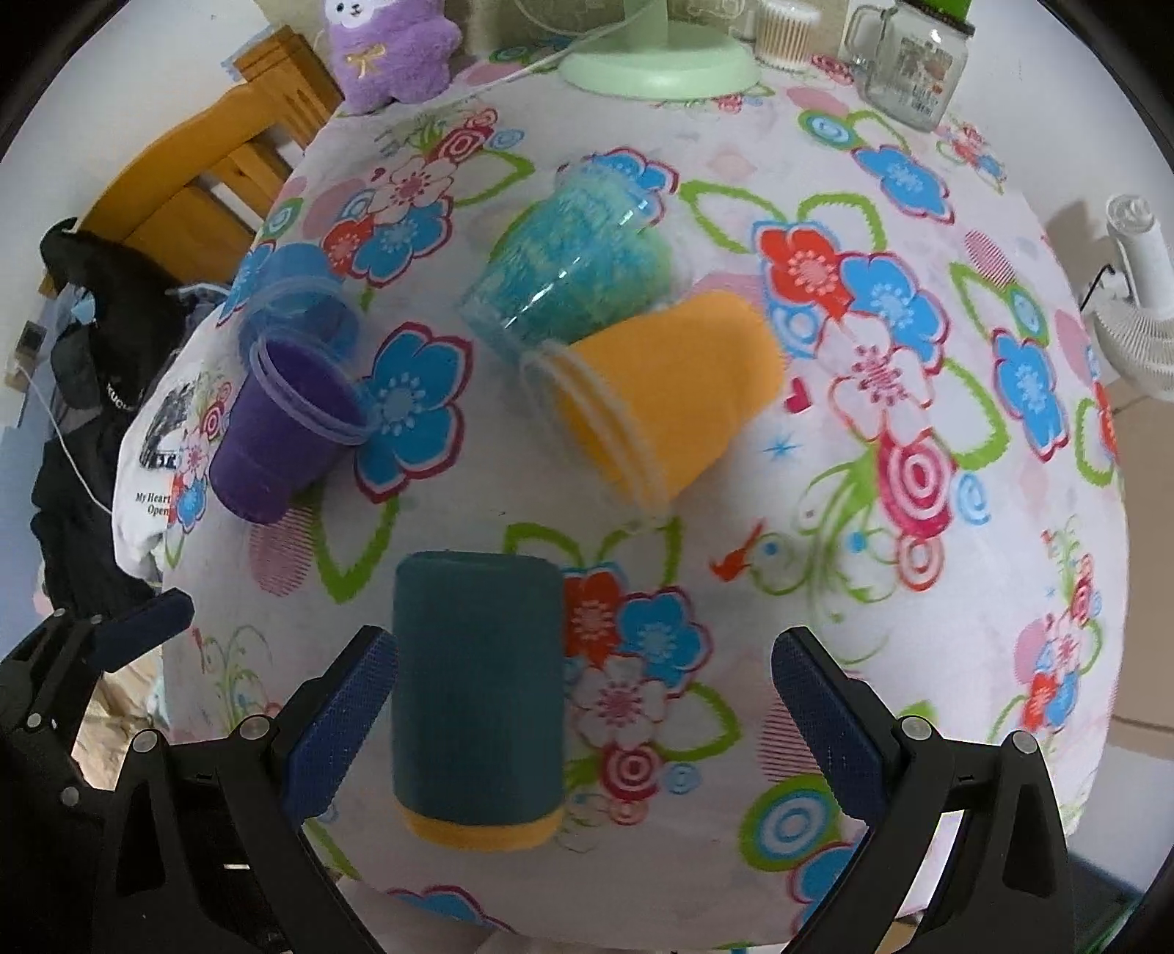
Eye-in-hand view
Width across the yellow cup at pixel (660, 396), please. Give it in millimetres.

56 mm, roughly.

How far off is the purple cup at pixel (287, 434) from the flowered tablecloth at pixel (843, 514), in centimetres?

Close to 24.4 cm.

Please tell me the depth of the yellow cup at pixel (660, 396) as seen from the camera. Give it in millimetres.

That's 131 mm.

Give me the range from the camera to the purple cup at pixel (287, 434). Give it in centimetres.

Close to 16.1 cm.

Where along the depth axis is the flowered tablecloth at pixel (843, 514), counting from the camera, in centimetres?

17.7 cm.

